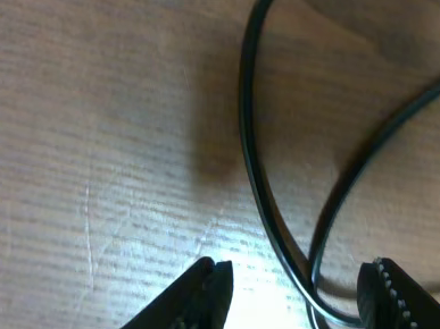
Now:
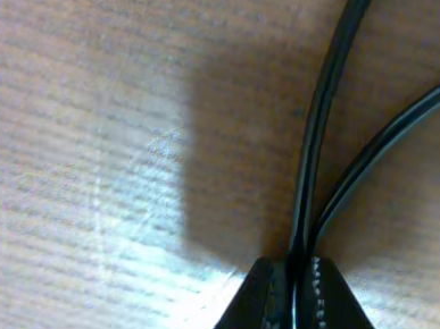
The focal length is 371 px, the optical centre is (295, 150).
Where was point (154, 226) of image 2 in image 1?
[132, 224]
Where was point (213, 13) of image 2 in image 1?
[172, 64]
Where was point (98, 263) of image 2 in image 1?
[87, 258]
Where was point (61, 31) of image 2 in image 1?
[59, 80]
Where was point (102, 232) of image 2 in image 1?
[90, 232]
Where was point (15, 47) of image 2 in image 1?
[23, 93]
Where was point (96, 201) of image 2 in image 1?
[85, 208]
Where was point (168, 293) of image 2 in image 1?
[145, 278]
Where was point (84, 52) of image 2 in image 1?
[77, 95]
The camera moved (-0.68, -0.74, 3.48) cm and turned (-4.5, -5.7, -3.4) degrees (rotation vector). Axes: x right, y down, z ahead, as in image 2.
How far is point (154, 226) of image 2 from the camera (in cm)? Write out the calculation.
In image 1: (132, 224)
Lens distortion: small
With the camera's turn undone = (132, 224) rotated by (4.5, 5.7, 3.4) degrees = (173, 184)
Shift in y = 184 − 226 = -42 px
Pixels from centre = 184 − 150 = 34 px
Depth = (focal length × move down − pixels from centre × move ahead) ÷ shift = (371 × (-0.74) − 34 × 3.48) ÷ (-42) = (-274.54 − 118.32) ÷ (-42) = -392.86 ÷ (-42) = 9.4 cm
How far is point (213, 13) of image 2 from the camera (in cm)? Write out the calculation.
In image 1: (172, 64)
Lens distortion: small
With the camera's turn undone = (172, 64) rotated by (4.5, 5.7, 3.4) degrees = (216, 29)
Shift in y = 29 − 13 = 16 px
Pixels from centre = 29 − 150 = -121 px
Depth = (focal length × move down − pixels from centre × move ahead) ÷ shift = (371 × (-0.74) − (-121) × 3.48) ÷ 16 = (-274.54 − (-421.08)) ÷ 16 = 146.54 ÷ 16 = 9.2 cm
